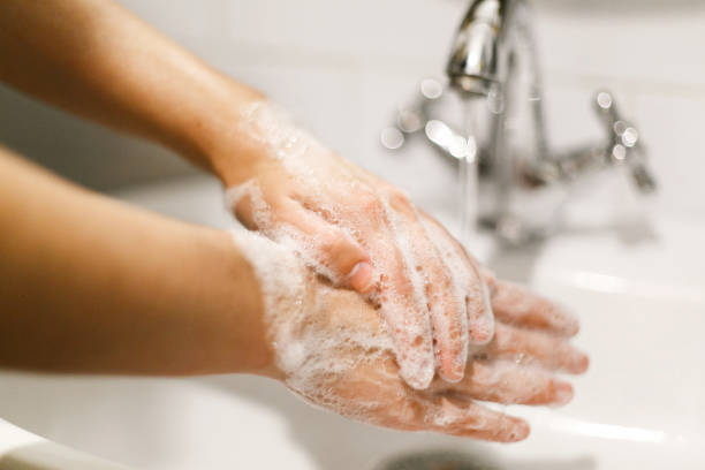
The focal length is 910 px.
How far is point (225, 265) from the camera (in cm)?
38.2
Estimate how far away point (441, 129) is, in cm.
59.3
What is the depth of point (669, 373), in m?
0.549
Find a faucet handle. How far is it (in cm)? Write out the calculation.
Pixel: (623, 142)
Edge pixels: (598, 91), (649, 191)
Size in the image = √((649 - 598)² + (191 - 91)²) = 112 px
Real size ≈ 6.5 cm
Distance = focal length · real size / size in the image = 910 · 6.5 / 112 = 52.8 cm
